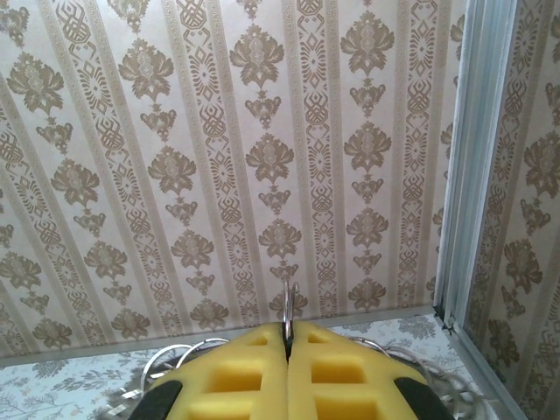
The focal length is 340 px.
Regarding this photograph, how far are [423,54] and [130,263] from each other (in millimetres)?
530

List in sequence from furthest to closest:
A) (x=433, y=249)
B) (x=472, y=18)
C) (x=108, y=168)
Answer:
(x=433, y=249), (x=108, y=168), (x=472, y=18)

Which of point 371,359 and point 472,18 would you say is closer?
point 371,359

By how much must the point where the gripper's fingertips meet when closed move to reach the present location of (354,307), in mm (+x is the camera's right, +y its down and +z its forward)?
(130, 142, 527)

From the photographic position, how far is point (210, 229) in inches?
21.06

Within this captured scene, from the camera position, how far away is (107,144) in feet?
1.538

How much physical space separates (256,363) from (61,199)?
537 mm

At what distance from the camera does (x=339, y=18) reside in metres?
0.418

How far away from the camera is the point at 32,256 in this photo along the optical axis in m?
0.536

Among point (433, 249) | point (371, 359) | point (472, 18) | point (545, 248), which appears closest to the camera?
point (371, 359)

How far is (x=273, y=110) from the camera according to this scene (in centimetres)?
46.2

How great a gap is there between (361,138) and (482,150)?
6.48 inches

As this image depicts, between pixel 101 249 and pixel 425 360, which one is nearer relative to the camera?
pixel 425 360

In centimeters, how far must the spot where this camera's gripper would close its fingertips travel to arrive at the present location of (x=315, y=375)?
2.6

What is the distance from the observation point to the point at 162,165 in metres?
0.486

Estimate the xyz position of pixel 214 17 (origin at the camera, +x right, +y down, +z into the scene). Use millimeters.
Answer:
(-82, -232, 410)

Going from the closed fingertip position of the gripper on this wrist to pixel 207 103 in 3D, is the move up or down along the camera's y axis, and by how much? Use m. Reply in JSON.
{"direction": "up", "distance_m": 0.177}

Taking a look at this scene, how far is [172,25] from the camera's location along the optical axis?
411 millimetres

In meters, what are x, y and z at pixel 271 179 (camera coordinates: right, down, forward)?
(-0.016, -0.044, 0.505)

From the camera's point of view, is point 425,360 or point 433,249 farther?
point 433,249

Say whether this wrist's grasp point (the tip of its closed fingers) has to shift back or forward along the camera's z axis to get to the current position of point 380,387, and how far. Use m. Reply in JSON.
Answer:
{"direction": "back", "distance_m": 0.033}

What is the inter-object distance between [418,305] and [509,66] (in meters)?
0.411

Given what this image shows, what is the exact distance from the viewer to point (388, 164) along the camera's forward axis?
50.5 centimetres

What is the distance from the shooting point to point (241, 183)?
50.5cm

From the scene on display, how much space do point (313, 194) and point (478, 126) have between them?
24.3 cm

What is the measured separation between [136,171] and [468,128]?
1.540 ft

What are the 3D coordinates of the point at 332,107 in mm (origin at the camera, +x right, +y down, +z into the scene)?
(69, -140, 465)
